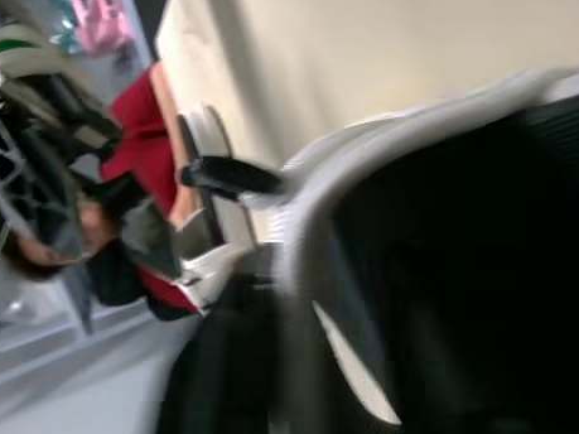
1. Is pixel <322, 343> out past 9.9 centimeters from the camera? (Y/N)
N
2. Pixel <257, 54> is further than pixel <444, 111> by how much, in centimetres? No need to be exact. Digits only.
20
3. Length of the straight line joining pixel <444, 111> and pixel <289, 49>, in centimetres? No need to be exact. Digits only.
17
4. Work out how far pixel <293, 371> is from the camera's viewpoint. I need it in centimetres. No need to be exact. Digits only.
7
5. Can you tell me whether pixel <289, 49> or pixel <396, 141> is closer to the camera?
pixel <396, 141>
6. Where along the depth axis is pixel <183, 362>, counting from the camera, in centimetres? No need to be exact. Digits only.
6
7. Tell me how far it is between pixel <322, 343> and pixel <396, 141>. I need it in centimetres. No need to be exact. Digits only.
4
